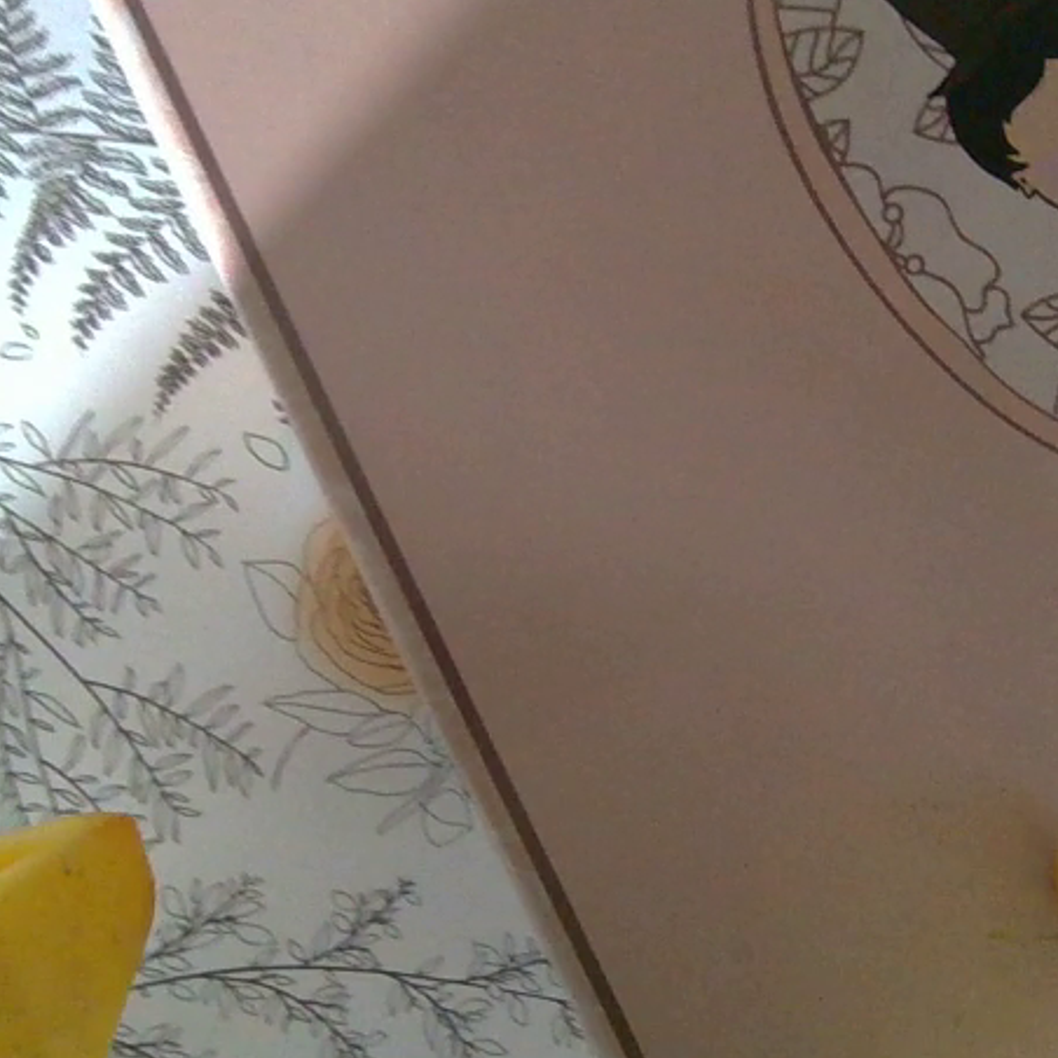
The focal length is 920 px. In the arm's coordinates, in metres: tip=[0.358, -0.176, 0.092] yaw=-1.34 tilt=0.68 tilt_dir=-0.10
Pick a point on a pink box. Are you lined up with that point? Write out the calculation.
Pink box: pixel (764, 658)
Where the gripper would land if lowered vertically: (583, 840)
Gap right in the picture ≈ 0.021 m
Gap up in the picture ≈ 0.020 m
Picture right, in the arm's axes = (cos(yaw), sin(yaw)) = (cos(-1.34), sin(-1.34)) = (0.229, -0.973)
Picture up, in the arm's axes = (-sin(yaw), cos(yaw)) = (0.973, 0.229)
Move = gap right × picture right + gap up × picture up = 0.021 × (0.229, -0.973) + 0.020 × (0.973, 0.229) = (0.024, -0.016) m
Goal = tip + move = (0.358, -0.176) + (0.024, -0.016) = (0.382, -0.192) m
Length of the move = √(0.024² + (-0.016)²) = 0.029 m
Lined up (within 0.02 m)? 0.029 ≥ 0.02, so no
